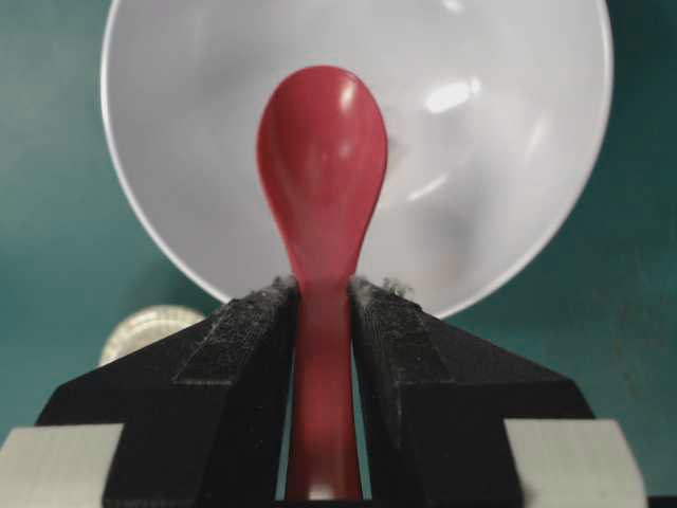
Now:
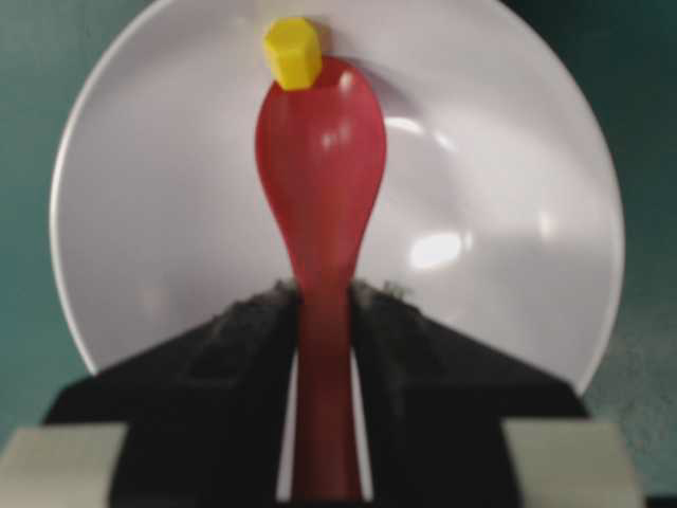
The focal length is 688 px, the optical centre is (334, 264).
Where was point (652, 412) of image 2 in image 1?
[649, 314]
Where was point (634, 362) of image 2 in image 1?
[631, 258]
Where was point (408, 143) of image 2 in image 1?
[433, 21]
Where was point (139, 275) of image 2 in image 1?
[177, 101]
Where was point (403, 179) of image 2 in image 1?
[425, 56]
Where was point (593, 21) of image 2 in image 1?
out of view
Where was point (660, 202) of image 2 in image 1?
[655, 96]
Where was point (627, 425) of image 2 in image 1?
[625, 329]
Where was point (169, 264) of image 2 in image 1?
[205, 104]
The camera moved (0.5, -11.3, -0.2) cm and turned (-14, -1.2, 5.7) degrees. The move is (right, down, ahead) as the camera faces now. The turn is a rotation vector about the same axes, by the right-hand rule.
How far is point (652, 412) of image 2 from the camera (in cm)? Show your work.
Same point in image 1: (649, 314)
Lens distortion: small
With the camera's turn undone = (649, 314) rotated by (14, 1.2, -5.7) degrees = (668, 111)
Shift in y = 111 - 412 = -301 px
Pixels from centre = 111 - 264 = -153 px
Depth = (focal length · move down - pixels from centre · move ahead) / shift = (688 · (-11.3) - (-153) · (-0.2)) / (-301) = (-7774.4 - 30.6) / (-301) = -7805 / (-301) = 25.9 cm
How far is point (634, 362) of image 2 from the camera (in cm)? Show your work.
Same point in image 1: (631, 258)
Lens distortion: small
With the camera's turn undone = (631, 258) rotated by (14, 1.2, -5.7) degrees = (649, 53)
Shift in y = 53 - 362 = -309 px
Pixels from centre = 53 - 264 = -211 px
Depth = (focal length · move down - pixels from centre · move ahead) / shift = (688 · (-11.3) - (-211) · (-0.2)) / (-309) = (-7774.4 - 42.2) / (-309) = -7816.6 / (-309) = 25.3 cm
